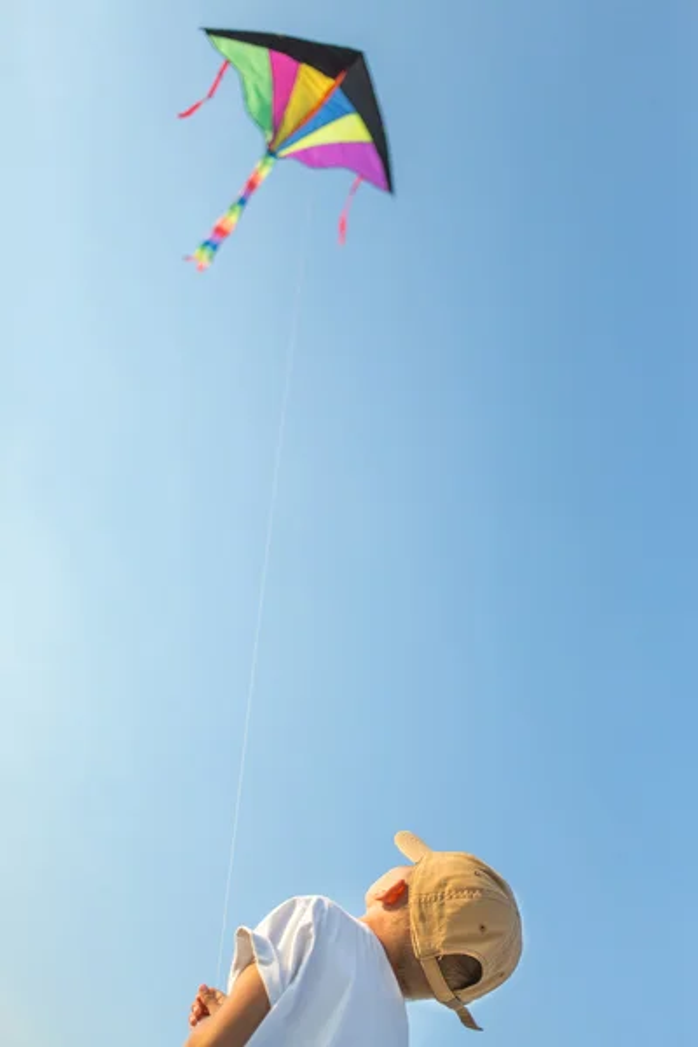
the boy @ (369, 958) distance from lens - 114.7cm.
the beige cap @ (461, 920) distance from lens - 115.7cm.
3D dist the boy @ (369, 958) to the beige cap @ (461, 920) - 12.0cm.
